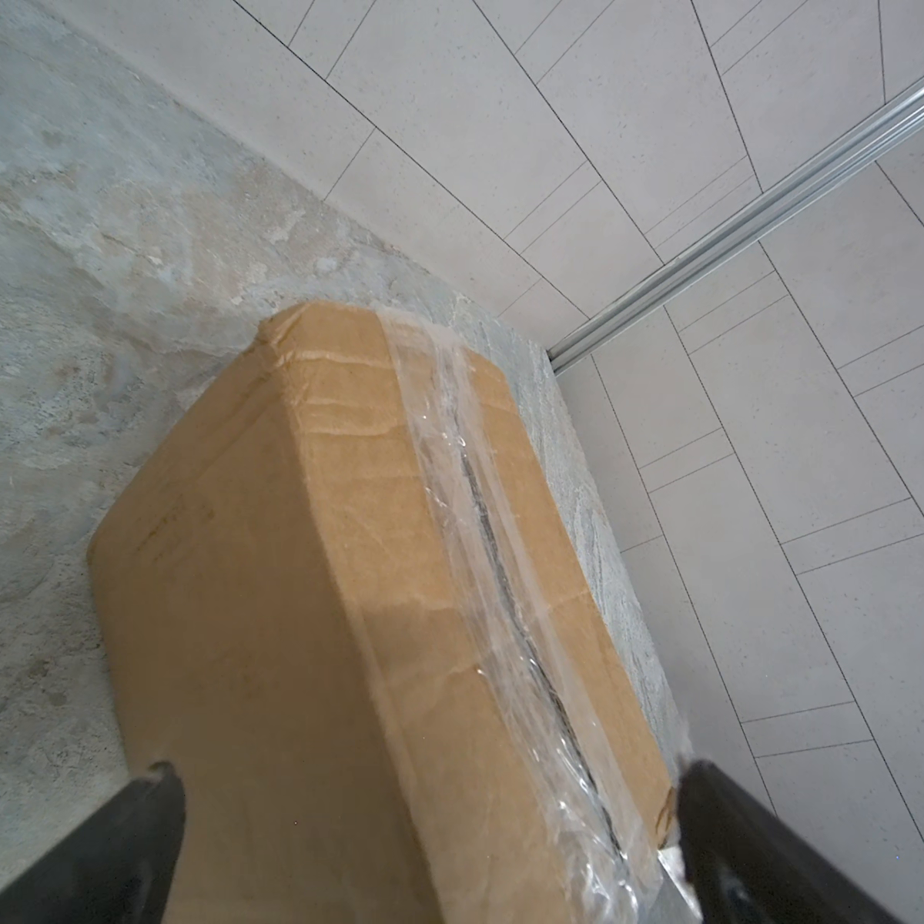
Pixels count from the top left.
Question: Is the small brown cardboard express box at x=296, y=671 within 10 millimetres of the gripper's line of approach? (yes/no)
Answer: No.

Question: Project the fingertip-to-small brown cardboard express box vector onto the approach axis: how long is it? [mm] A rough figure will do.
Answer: Approx. 38 millimetres.

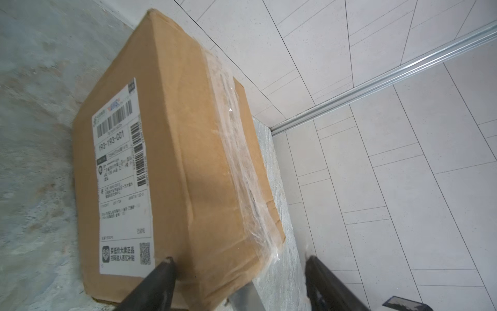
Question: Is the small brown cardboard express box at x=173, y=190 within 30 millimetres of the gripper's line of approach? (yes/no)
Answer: No.

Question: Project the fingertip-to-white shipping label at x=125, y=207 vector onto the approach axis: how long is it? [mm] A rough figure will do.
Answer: Approx. 38 millimetres.

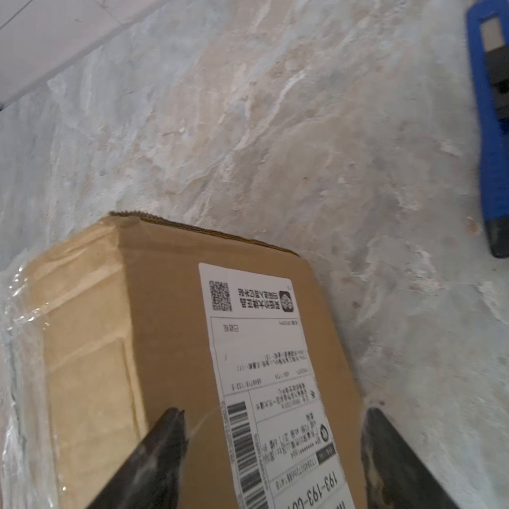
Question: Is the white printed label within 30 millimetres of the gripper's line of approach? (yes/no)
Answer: No.

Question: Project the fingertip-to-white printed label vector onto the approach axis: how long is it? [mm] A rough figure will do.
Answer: Approx. 22 millimetres.

